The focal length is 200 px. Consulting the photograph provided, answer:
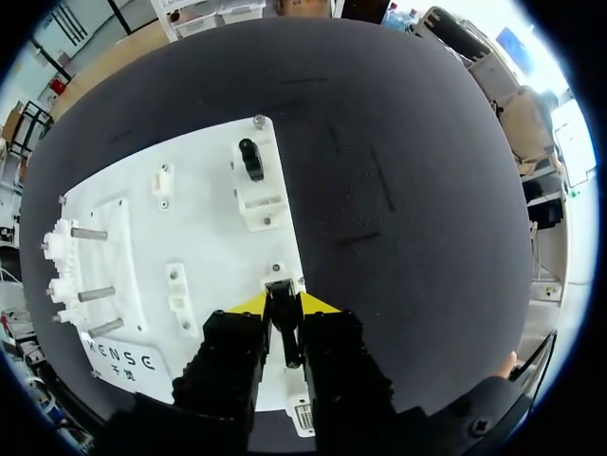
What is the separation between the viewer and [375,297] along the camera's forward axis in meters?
0.142

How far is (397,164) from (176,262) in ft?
0.658

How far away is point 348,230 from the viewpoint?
148 millimetres

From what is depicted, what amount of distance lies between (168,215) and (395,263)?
18.5cm

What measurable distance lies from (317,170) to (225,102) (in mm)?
110

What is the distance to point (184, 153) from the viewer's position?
142 mm

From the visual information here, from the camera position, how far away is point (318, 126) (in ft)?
0.518

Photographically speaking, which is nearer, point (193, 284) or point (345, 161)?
point (193, 284)

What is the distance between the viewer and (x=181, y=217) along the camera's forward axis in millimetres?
135

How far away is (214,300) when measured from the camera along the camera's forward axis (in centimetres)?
12.9

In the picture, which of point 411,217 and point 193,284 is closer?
point 193,284

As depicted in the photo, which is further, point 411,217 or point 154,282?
point 411,217

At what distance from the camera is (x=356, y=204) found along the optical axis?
0.151m

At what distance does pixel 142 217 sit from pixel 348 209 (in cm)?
16.8

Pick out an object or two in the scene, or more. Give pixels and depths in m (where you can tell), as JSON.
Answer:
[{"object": "white holder", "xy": [258, 201], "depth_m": 0.120}, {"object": "small white socket", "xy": [282, 282]}, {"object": "narrow black connector", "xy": [283, 328]}]

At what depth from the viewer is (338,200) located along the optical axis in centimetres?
15.0

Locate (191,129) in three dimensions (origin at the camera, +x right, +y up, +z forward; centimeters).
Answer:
(-9.2, 8.4, 15.2)

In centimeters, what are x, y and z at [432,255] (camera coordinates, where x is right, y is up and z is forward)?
(12.7, -3.0, 14.9)
